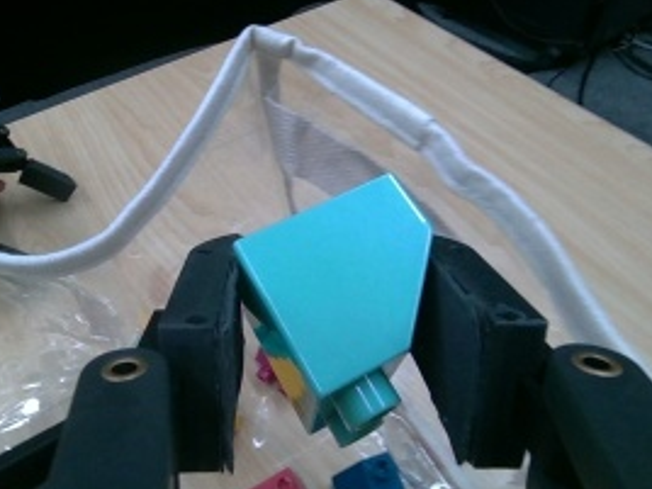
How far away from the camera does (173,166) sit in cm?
15.6

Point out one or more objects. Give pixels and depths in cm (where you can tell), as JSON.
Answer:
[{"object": "block", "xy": [334, 298], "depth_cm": 9.1}, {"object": "rim cord", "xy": [132, 232]}]

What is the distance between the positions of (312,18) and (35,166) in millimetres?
361

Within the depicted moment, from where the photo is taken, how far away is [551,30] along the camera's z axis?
62.25 inches

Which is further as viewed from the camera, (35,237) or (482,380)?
(35,237)

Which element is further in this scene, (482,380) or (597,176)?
(597,176)

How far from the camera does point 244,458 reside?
0.293m

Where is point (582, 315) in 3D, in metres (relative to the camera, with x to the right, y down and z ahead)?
(0.054, 0.015, 0.116)

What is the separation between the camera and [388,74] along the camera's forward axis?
1.755ft

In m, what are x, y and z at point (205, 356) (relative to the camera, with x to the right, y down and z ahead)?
(-0.017, 0.015, 0.071)

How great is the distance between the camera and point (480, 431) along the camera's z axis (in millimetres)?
79

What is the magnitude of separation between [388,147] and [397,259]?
38.1 centimetres

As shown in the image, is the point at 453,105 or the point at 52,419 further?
the point at 453,105

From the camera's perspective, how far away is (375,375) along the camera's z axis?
0.087 meters

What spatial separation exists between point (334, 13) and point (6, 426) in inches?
20.87

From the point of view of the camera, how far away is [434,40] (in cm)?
57.6

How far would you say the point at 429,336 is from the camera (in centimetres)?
9.3

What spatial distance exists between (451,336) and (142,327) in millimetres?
300
